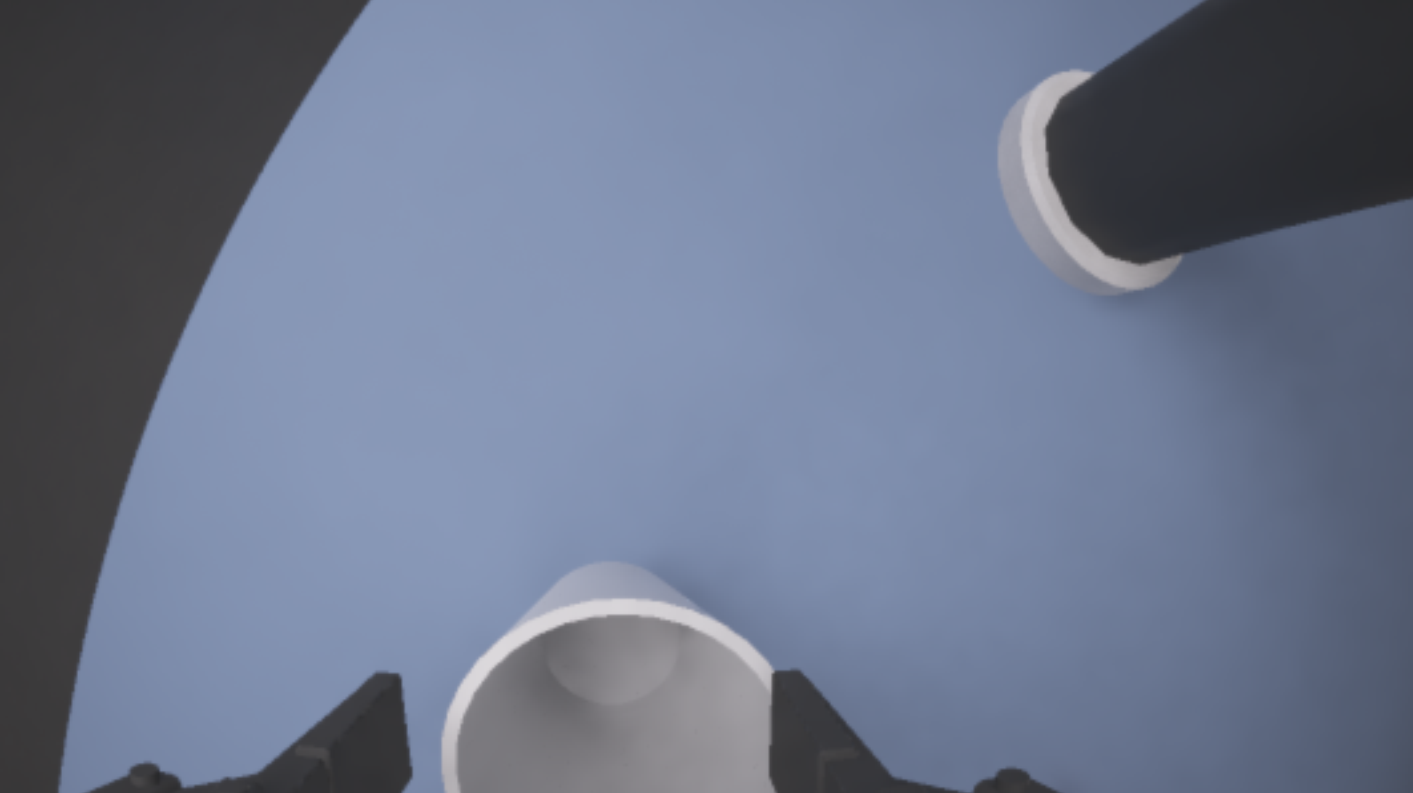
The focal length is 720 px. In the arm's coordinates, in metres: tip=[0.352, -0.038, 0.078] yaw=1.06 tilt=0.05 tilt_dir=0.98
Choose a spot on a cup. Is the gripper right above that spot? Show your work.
Cup: pixel (613, 746)
Where the gripper would land: (588, 609)
Error right in the image ≈ 0.006 m
Error up in the image ≈ -0.036 m
Image right, in the arm's axes = (cos(yaw), sin(yaw)) = (cos(1.06), sin(1.06)) = (0.489, 0.872)
Image up, in the arm's axes = (-sin(yaw), cos(yaw)) = (-0.872, 0.489)
Move = error right * image right + error up * image up = 0.006 * (0.489, 0.872) + (-0.036) * (-0.872, 0.489) = (0.034, -0.012) m
Target = tip + move = (0.352, -0.038) + (0.034, -0.012) = (0.386, -0.050) m
Length of the move = sqrt(0.034^2 + (-0.012)^2) = 0.036 m
Lined up (within 0.02 m)? 0.036 >= 0.02, so no
